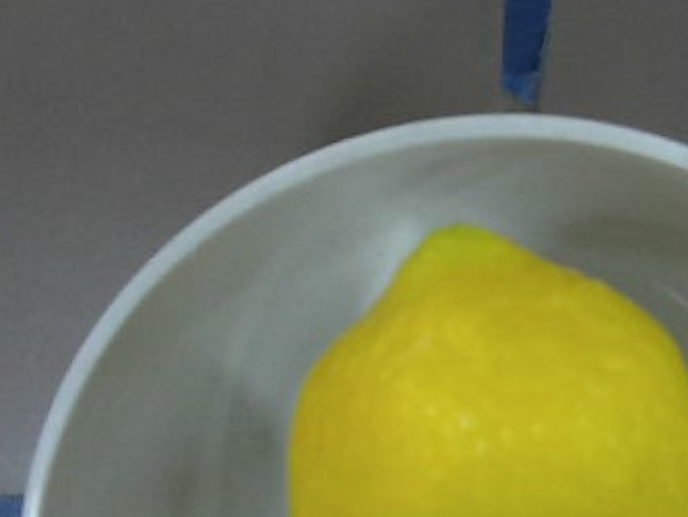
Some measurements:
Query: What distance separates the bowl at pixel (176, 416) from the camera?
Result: about 0.181 metres
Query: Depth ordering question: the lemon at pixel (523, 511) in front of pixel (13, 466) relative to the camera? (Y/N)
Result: Y
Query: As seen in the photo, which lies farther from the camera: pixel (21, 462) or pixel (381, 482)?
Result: pixel (21, 462)
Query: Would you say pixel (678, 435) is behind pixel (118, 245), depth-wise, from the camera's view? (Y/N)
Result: N
